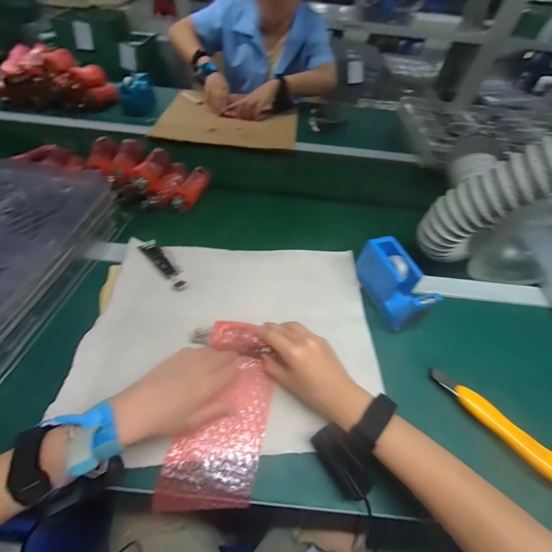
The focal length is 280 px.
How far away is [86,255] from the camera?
0.461 m

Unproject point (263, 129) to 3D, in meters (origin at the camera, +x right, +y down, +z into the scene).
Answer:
(-0.035, -0.412, 0.802)

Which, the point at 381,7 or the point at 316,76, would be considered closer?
the point at 316,76

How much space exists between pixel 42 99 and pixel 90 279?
713 millimetres

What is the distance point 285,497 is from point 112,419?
199 millimetres

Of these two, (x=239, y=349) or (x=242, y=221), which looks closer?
(x=239, y=349)

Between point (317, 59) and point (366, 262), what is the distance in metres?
0.863

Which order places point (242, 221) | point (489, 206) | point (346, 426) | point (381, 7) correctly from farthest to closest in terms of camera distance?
1. point (381, 7)
2. point (242, 221)
3. point (489, 206)
4. point (346, 426)

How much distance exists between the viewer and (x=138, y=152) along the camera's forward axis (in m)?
0.599

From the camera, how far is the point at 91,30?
6.291ft

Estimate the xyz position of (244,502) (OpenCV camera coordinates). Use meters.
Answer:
(-0.032, 0.234, 0.294)

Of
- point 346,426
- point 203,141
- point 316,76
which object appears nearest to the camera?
point 346,426

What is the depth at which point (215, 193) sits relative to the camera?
25.37 inches

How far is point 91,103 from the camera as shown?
845mm

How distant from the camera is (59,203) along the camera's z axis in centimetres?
45.6

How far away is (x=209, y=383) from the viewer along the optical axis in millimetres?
303

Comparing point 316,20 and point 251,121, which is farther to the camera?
point 316,20

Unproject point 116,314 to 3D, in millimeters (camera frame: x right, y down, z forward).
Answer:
(-224, 55, 401)

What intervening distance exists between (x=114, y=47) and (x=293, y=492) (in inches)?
111.44

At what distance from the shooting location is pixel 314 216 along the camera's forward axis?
2.031ft

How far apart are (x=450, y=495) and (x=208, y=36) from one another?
49.50 inches

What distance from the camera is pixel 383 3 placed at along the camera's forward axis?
2.070 metres

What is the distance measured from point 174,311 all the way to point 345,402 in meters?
0.271
